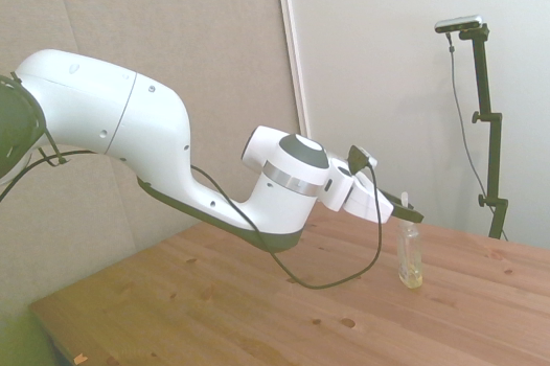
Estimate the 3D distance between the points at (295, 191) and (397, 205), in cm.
23.2
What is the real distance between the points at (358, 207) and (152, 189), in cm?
31.3
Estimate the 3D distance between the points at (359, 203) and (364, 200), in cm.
1.0
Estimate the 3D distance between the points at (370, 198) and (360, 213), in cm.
3.1
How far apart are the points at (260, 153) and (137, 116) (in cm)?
22.7
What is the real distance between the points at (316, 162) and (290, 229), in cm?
10.7
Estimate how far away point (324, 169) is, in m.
0.623
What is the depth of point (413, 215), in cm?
76.7
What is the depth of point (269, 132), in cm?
69.5
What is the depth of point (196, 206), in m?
0.541
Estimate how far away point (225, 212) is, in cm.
56.6
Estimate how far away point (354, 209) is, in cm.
67.0
